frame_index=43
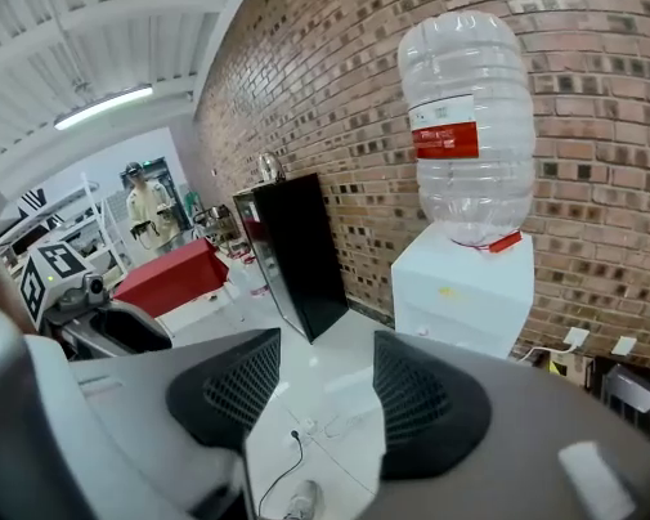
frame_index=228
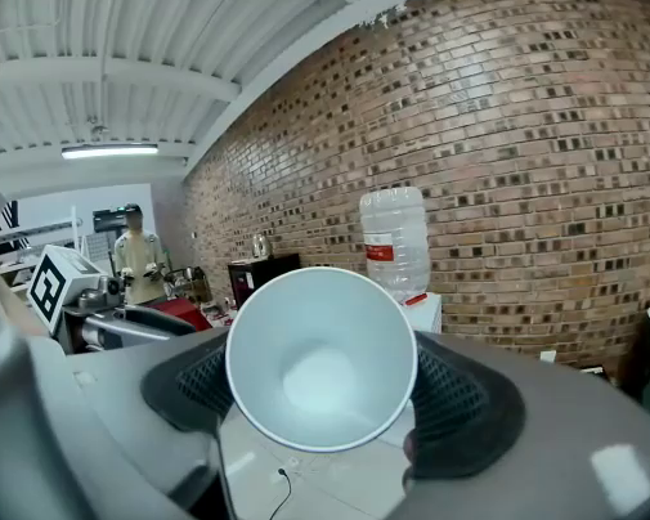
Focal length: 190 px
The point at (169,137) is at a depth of 208.7 cm.
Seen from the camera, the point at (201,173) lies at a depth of 233.7 cm.
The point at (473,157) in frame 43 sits 23.9 cm from the camera.
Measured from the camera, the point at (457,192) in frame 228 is 76.4 cm away.
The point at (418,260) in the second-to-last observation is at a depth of 42.1 cm.
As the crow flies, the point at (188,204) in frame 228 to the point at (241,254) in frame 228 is 191.7 cm.
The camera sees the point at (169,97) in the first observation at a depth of 184.6 cm.
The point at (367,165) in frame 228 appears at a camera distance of 98.4 cm.
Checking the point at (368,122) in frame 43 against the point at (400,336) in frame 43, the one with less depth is the point at (400,336) in frame 43.
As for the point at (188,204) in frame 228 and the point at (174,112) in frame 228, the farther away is the point at (188,204) in frame 228.
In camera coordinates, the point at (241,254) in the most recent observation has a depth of 204.7 cm.
